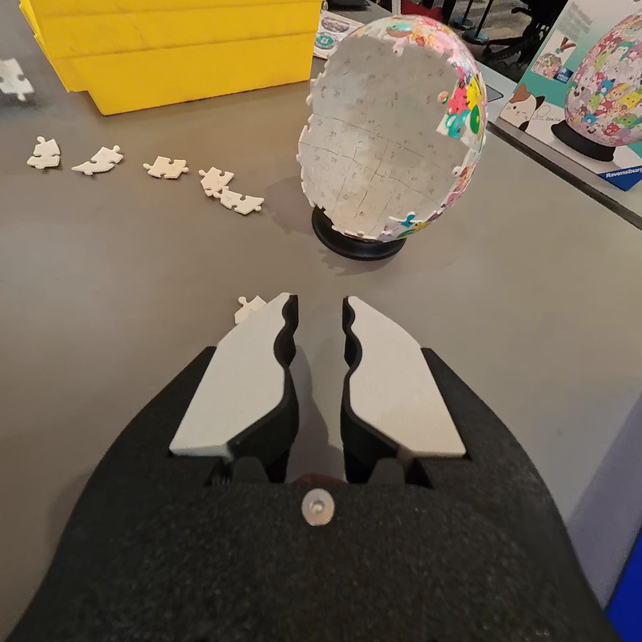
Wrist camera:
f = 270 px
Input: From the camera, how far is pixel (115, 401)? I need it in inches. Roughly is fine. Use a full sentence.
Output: Pixel (115, 401) lies at roughly 6 in from the camera.
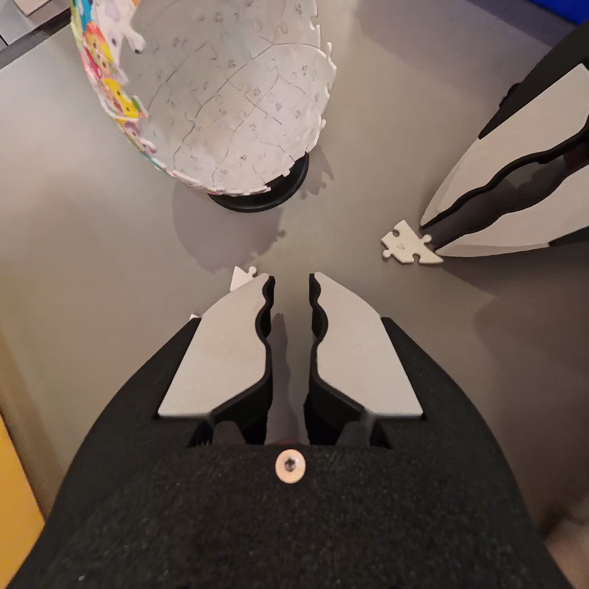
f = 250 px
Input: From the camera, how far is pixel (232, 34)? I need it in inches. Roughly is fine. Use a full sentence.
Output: Pixel (232, 34) lies at roughly 7 in from the camera.
